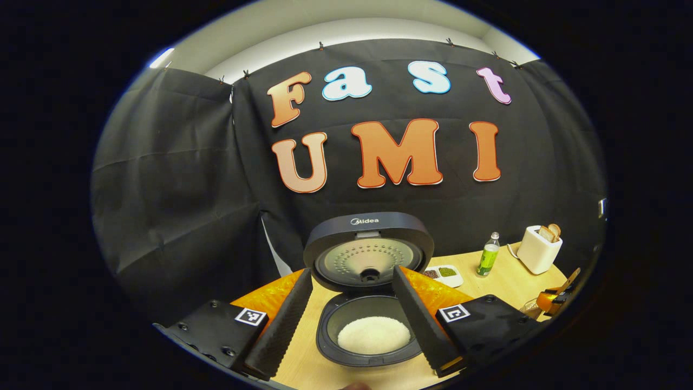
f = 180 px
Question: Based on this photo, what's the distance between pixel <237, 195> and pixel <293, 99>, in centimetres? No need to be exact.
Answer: 66 centimetres

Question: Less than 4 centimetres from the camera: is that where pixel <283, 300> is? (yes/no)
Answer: no

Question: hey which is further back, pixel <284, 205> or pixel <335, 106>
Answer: pixel <284, 205>

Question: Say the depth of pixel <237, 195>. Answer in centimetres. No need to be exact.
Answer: 84 centimetres

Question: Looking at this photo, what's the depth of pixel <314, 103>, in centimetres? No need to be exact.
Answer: 72 centimetres

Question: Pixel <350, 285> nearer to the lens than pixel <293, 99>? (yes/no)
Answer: yes

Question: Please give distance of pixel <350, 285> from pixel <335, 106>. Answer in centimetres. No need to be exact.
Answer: 78 centimetres

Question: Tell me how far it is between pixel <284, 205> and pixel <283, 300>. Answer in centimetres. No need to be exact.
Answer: 98 centimetres

